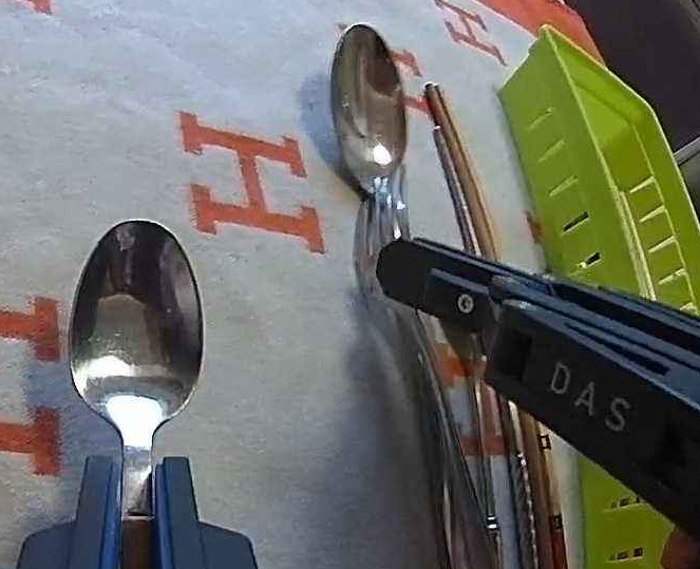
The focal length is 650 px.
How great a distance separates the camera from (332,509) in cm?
17.8

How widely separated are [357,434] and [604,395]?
0.334 feet

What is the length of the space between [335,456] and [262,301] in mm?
51

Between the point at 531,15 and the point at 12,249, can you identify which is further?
the point at 531,15

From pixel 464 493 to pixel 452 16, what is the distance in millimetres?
271

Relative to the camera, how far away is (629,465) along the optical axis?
10.2 centimetres

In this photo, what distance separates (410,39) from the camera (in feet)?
1.03

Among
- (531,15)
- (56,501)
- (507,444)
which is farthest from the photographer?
(531,15)

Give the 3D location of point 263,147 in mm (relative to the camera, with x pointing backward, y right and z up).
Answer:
(-219, -29, 47)

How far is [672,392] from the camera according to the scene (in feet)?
0.32

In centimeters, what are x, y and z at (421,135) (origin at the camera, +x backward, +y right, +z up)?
(-28.0, 3.4, 6.4)

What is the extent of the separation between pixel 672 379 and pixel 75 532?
0.331ft

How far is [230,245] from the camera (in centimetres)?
19.3

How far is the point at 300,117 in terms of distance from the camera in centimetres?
23.7

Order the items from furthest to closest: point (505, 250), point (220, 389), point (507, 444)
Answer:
point (505, 250), point (507, 444), point (220, 389)

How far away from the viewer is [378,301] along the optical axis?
0.717ft

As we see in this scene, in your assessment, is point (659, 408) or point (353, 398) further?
point (353, 398)

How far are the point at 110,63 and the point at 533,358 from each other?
0.16 m

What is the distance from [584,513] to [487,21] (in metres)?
0.29

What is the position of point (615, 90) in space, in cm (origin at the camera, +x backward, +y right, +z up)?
(-36.7, 17.1, 11.5)

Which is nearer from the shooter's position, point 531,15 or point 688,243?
point 688,243

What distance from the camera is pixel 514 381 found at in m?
0.12

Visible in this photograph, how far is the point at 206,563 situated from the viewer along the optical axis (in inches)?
3.36
